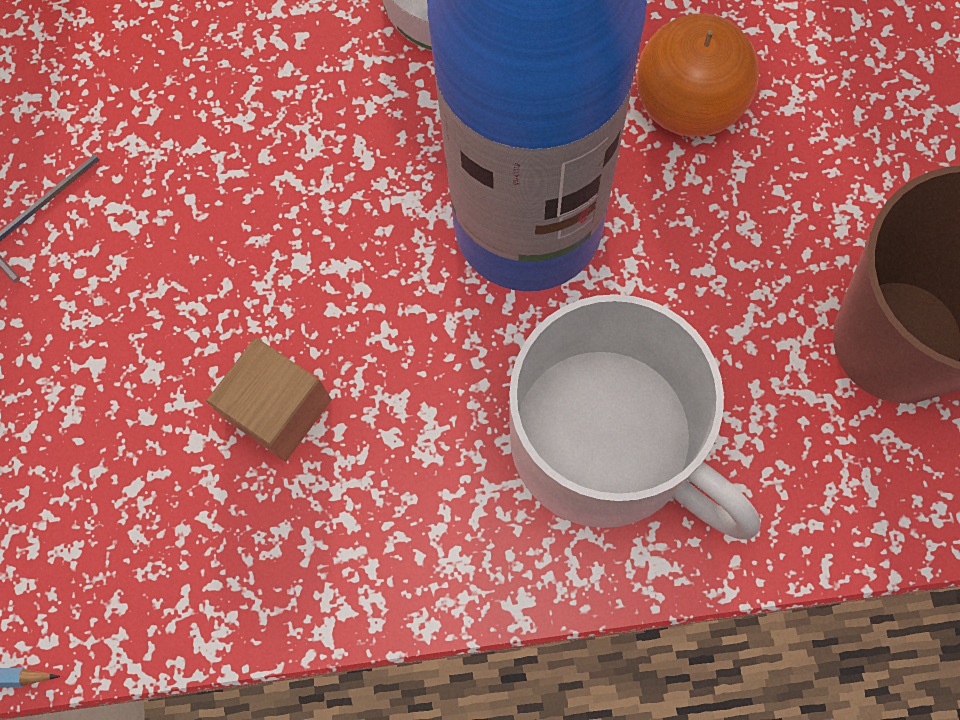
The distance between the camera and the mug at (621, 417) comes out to 52 cm.
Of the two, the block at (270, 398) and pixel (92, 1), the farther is pixel (92, 1).
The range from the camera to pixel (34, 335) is 54 cm.
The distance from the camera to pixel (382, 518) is 51 cm.
